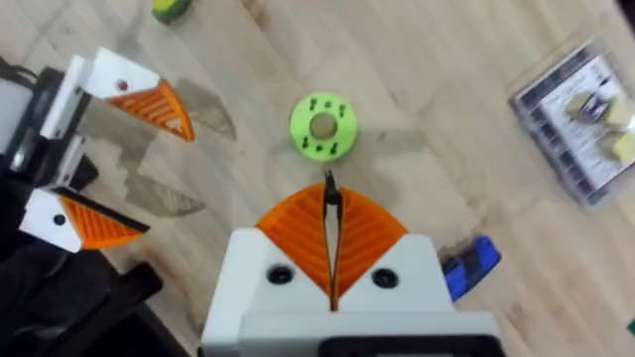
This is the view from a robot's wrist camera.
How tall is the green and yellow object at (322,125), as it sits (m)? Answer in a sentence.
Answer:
Its top is 0.021 m up.
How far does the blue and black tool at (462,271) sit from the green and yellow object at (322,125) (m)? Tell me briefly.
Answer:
approx 0.280 m
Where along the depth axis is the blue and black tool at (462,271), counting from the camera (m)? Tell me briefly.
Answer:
Estimated at 0.504 m.
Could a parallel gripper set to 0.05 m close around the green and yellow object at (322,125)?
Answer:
No.
